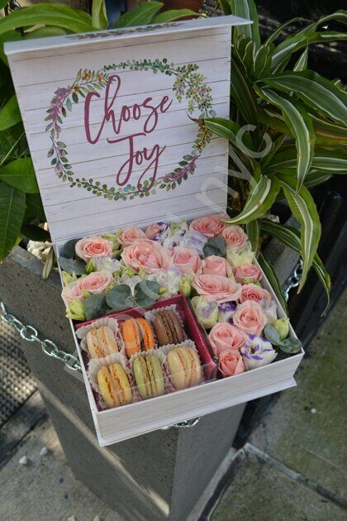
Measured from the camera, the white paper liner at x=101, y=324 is 34.3 inches away.
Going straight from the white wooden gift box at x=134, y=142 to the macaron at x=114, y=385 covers 11.5 inches.
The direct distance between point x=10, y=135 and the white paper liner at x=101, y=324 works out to 10.9 inches.
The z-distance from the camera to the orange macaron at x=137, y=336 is 33.7 inches.
